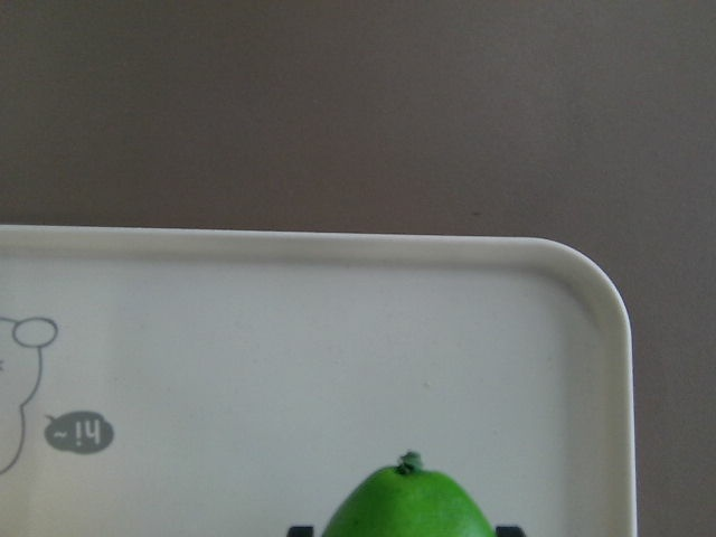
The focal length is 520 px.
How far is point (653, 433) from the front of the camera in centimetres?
18.8

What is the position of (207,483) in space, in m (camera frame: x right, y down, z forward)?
(-0.058, 0.083, 0.197)

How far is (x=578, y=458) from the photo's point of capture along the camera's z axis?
18.7 cm

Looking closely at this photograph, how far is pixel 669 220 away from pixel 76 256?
0.781ft

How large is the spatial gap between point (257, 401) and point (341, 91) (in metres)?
0.131

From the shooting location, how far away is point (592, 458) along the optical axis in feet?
0.612

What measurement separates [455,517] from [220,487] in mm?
94

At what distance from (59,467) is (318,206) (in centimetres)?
14.5

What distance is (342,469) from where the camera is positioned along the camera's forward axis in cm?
19.4

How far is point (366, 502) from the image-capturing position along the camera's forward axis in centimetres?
15.2

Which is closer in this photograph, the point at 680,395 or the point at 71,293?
the point at 680,395

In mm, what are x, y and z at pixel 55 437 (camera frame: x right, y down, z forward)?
(-121, 68, 204)

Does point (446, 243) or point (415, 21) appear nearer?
point (446, 243)

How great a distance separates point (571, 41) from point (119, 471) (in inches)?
9.83

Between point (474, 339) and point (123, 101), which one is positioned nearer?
point (474, 339)

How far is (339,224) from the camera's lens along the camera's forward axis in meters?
0.210

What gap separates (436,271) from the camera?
0.202 m

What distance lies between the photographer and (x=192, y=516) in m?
0.195

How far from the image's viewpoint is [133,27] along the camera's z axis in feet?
0.758

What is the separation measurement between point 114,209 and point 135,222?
0.011 m

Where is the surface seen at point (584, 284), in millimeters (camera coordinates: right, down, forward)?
(84, 7, 192)
